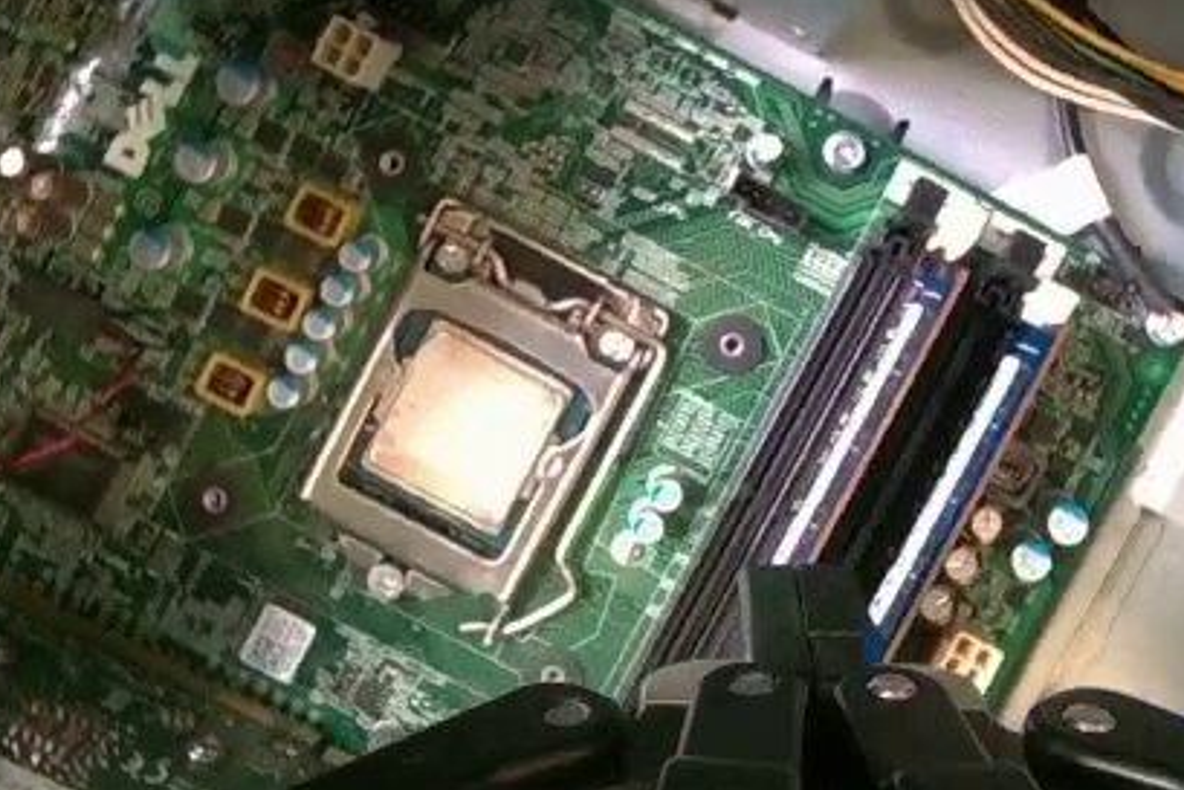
Question: I'm curious how wide the CPU socket @ (x=502, y=397) is. Tell me briefly.
Answer: Maybe 5.0cm.

